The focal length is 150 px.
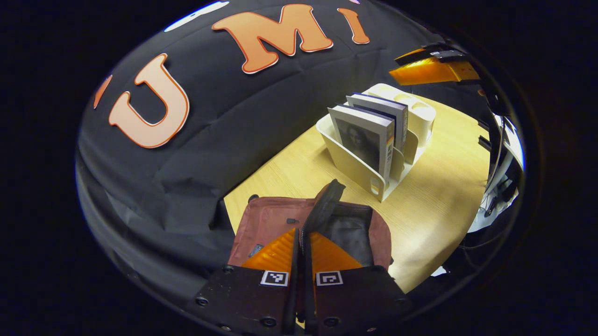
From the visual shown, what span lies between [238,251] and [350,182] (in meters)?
0.419

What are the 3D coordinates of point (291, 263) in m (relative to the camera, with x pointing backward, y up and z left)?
(-0.080, -0.068, 0.004)

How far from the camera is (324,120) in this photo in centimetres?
39.8

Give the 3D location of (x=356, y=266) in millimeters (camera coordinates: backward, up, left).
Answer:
(-73, -71, -37)

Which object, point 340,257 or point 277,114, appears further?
point 277,114

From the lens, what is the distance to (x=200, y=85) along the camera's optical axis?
27.8cm

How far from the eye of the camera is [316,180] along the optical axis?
0.517 meters

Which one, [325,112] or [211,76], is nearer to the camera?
[211,76]

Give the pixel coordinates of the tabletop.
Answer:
[439, 196]

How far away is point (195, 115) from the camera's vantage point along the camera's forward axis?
0.338 metres

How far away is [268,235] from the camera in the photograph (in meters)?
0.369

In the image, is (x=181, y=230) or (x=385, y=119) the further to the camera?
(x=181, y=230)

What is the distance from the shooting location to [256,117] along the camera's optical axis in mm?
470

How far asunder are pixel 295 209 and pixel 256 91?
42.1 cm

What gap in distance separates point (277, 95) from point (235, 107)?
0.149 m

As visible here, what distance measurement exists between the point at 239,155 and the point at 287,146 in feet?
0.751

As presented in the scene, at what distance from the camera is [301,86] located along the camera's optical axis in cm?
46.2

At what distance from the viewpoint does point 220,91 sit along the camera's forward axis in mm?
329
